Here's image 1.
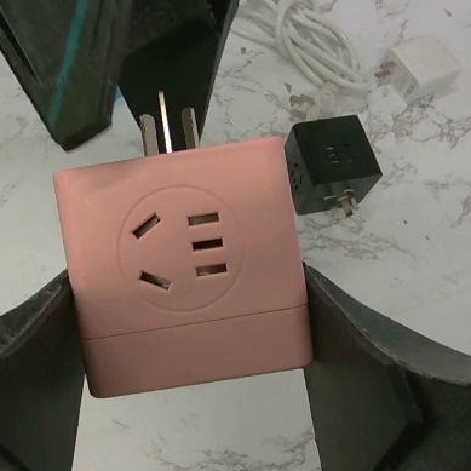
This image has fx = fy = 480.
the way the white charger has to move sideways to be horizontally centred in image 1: left.
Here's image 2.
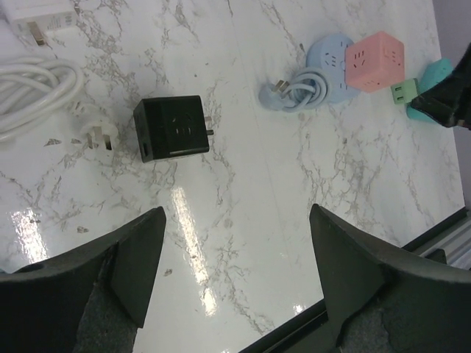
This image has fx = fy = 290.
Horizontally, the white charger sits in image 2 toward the left.
